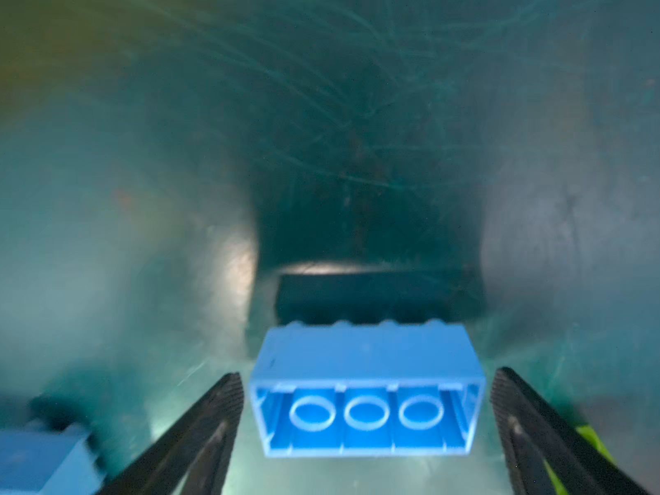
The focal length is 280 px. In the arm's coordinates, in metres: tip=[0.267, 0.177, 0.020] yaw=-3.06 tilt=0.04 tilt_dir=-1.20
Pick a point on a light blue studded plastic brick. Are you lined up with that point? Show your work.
Light blue studded plastic brick: at (367, 364)
Where the gripper would land: (353, 388)
Error right in the image ≈ 0.004 m
Error up in the image ≈ 0.020 m
Image right, in the arm's axes = (cos(yaw), sin(yaw)) = (cos(-3.06), sin(-3.06)) = (-0.997, -0.082)
Image up, in the arm's axes = (-sin(yaw), cos(yaw)) = (0.082, -0.997)
Move = error right × image right + error up × image up = 0.004 × (-0.997, -0.082) + 0.020 × (0.082, -0.997) = (-0.002, -0.020) m
New position = tip + move = (0.267, 0.177) + (-0.002, -0.020) = (0.265, 0.157) m
Distance to move = √((-0.002)² + (-0.020)²) = 0.02010 m
Lined up (within 0.02 m)? 0.02010 ≥ 0.02, so no
